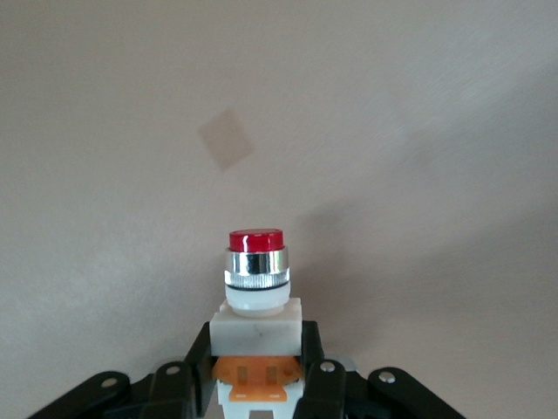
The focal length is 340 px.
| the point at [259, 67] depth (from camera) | 19 centimetres. |
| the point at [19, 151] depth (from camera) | 21 centimetres. |
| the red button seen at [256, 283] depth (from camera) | 14 centimetres. |
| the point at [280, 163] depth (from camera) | 19 centimetres. |
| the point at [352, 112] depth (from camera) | 19 centimetres. |
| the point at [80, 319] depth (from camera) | 21 centimetres. |
